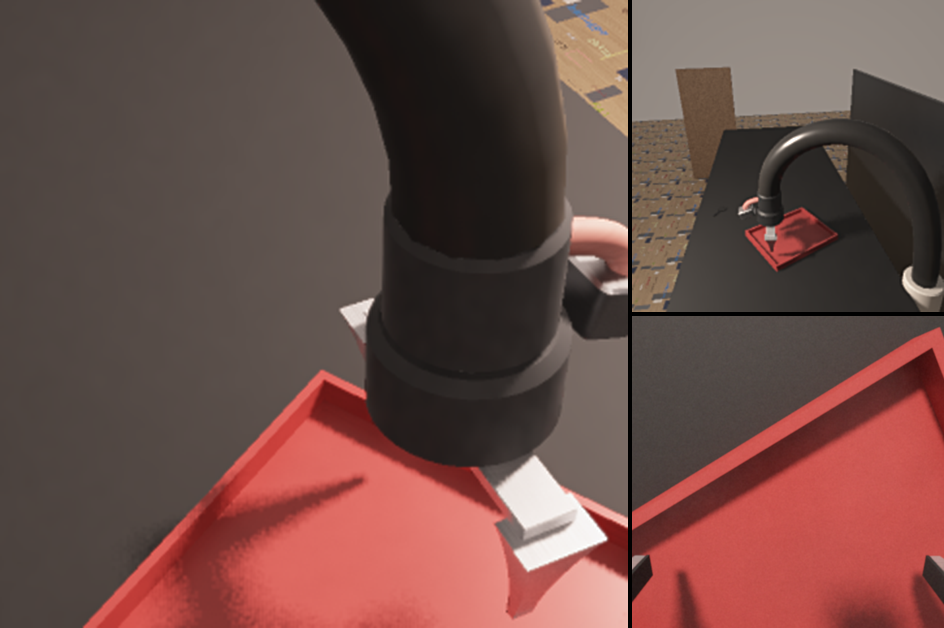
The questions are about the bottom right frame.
Question: What's the depth of the tray @ (817, 532) in this frame, in inches?
Answer: 4.5

Question: Assess if the spot at (880, 409) is at a larger distance from the camera than the spot at (905, 601). True or false?
Answer: False.

Question: From where this photo was taken, how far away is the spot at (855, 369), in inches?
Answer: 4.0

Question: distance camera the spot at (814, 336)
(in inches)
Answer: 3.8

Question: Is it more than 2 inches from the camera to the spot at (837, 411)? True or false?
Answer: True.

